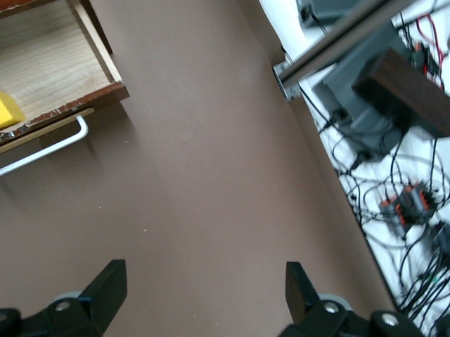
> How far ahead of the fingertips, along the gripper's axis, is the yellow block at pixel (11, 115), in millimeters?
220
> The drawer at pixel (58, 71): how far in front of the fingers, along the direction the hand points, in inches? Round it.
11
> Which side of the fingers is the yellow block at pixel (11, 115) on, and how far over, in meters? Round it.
0.28 left
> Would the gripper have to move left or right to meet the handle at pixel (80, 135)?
left
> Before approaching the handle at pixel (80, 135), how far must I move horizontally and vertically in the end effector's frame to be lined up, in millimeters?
218 left, then 83 up
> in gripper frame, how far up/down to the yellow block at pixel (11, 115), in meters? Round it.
0.11 up
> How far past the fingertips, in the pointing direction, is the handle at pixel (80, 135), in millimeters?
277
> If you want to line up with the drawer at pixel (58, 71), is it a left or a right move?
left
